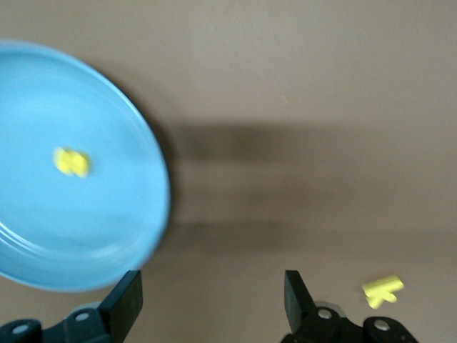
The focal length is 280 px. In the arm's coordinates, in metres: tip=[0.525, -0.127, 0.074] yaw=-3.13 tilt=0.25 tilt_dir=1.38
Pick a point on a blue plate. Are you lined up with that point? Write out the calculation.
Blue plate: at (76, 229)
Going straight down, the gripper lands at: (223, 215)
Offset right in the image ≈ -0.129 m
Offset up in the image ≈ -0.010 m
Image right, in the arm's axes = (cos(yaw), sin(yaw)) = (cos(-3.13), sin(-3.13)) = (-1.000, -0.012)
Image up, in the arm's axes = (-sin(yaw), cos(yaw)) = (0.012, -1.000)
Move = offset right · image right + offset up · image up = -0.129 · (-1.000, -0.012) + (-0.010) · (0.012, -1.000) = (0.129, 0.012) m
New position = tip + move = (0.525, -0.127) + (0.129, 0.012) = (0.654, -0.115) m
Length of the move = √(0.129² + 0.012²) = 0.130 m
Lined up (within 0.02 m)? 0.130 ≥ 0.02, so no
